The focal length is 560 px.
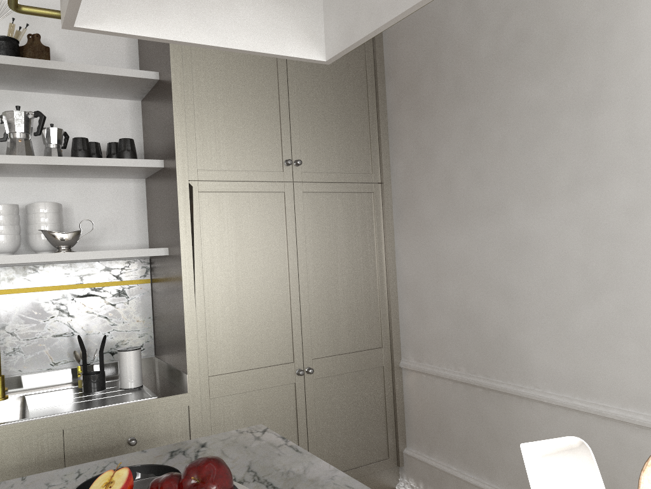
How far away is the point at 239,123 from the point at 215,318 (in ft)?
2.71

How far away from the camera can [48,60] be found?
218 centimetres

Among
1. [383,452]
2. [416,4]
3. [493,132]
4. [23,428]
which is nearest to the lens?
[416,4]

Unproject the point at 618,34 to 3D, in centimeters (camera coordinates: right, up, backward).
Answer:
(90, 64, -173)

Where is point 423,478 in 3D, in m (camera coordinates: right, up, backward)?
(0.45, -1.08, -2.60)

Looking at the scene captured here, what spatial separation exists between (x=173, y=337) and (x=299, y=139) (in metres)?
1.02

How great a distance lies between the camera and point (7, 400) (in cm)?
230

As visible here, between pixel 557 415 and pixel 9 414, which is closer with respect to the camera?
pixel 557 415

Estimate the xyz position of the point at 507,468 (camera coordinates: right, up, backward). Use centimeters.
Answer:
(71, -87, -219)

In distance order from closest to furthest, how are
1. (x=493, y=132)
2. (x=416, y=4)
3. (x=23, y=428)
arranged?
(x=416, y=4), (x=23, y=428), (x=493, y=132)

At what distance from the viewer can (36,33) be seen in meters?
2.36

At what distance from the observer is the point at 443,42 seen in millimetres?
2394

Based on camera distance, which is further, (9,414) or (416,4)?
(9,414)

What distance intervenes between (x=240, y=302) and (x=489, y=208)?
1.08 m

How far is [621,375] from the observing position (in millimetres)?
1770

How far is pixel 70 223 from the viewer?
2519 millimetres

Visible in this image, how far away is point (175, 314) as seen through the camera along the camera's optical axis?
91.6 inches

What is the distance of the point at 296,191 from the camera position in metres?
2.51

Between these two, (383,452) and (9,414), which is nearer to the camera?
(9,414)

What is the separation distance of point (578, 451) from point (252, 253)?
2033 mm

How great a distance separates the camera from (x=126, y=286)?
2614 mm

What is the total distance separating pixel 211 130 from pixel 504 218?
4.03 feet

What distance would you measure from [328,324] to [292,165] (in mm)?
737
